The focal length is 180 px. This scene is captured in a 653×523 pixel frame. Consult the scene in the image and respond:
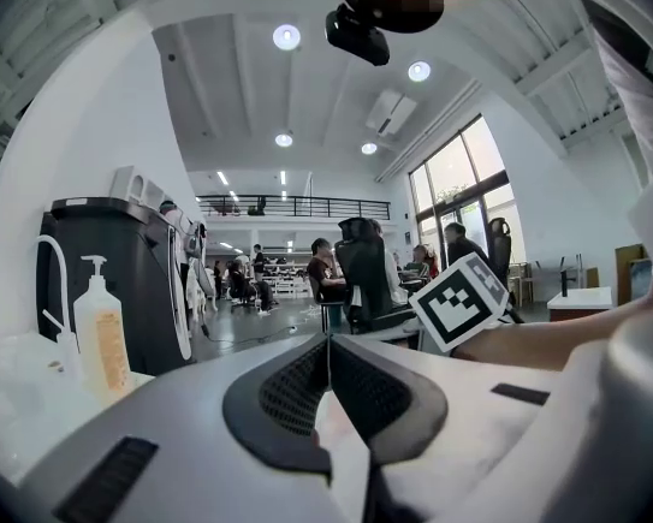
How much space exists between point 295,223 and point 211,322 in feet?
13.736

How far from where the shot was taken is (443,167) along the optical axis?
4.346 m

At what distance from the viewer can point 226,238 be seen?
6.366 meters

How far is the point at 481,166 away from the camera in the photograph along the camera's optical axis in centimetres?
316.9

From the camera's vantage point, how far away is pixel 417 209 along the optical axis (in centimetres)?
562.8

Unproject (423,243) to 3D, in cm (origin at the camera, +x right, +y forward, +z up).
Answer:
(318.2, 548.5, 55.6)

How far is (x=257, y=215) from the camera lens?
587.6 cm

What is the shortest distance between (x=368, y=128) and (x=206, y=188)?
266.25 inches

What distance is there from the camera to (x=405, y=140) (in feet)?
15.456

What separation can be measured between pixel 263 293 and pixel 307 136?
5.591 meters

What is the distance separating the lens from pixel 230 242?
21.867ft

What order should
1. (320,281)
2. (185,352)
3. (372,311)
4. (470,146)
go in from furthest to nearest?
(470,146) → (320,281) → (372,311) → (185,352)

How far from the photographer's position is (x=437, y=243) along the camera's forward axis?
4.926m

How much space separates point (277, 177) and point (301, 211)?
6.211 feet

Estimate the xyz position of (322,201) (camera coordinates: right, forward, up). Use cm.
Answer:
(-13.8, 653.9, 224.9)

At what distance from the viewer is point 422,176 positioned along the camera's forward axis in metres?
5.219

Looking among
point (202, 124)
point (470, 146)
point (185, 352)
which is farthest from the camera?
point (202, 124)

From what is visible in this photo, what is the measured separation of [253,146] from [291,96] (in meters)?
2.328

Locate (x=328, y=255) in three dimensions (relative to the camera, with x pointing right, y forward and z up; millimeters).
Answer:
(30, 2315, 76)

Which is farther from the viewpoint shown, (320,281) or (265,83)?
(265,83)

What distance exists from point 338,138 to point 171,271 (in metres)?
6.780
